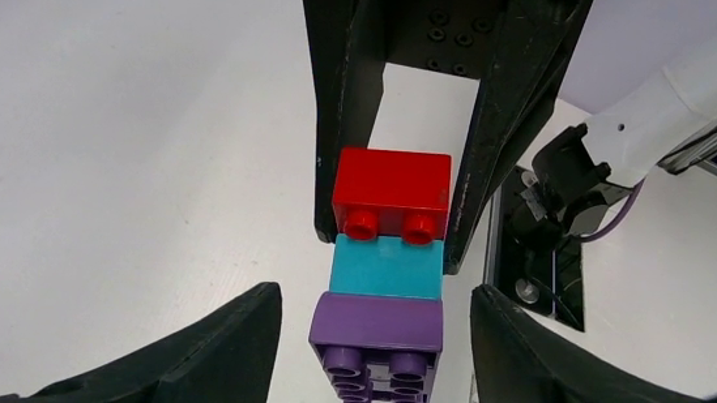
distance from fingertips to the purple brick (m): 0.031
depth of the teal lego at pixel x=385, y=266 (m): 0.139
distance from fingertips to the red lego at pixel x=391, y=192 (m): 0.032
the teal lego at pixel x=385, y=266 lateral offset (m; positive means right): 0.004
